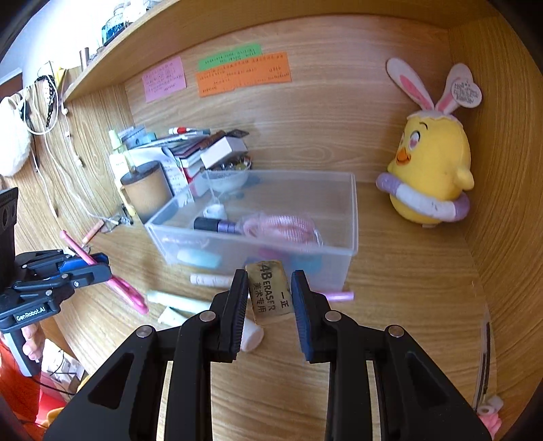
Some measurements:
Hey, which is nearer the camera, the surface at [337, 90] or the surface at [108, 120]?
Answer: the surface at [337, 90]
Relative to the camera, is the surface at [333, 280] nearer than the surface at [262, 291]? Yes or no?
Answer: no
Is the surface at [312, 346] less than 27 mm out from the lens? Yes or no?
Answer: no
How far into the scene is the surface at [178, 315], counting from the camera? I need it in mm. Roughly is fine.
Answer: 212 mm
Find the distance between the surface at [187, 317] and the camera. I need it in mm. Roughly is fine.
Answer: 217 mm
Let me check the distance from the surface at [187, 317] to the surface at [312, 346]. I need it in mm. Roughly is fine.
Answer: 197 mm
